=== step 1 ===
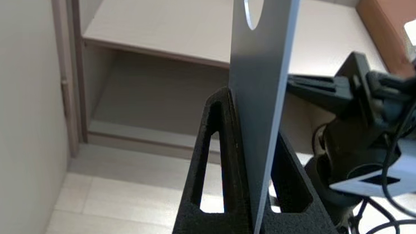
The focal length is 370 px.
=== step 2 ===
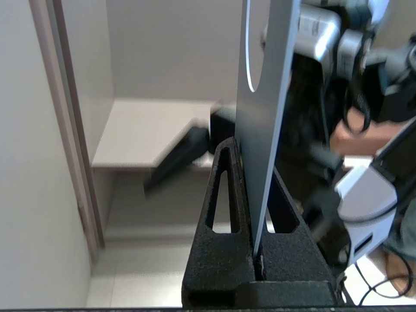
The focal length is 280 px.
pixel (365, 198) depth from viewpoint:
37.8 cm.
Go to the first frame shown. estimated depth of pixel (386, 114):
33.9 cm.
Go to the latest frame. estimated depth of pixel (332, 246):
38.5 cm.
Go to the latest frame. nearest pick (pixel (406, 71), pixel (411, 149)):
Pixel (406, 71).
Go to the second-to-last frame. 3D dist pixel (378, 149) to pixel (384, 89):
6.5 cm.
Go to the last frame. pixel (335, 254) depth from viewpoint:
38.7 cm.
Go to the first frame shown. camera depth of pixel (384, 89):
34.1 cm.
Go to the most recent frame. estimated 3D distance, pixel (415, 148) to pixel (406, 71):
13.4 cm.
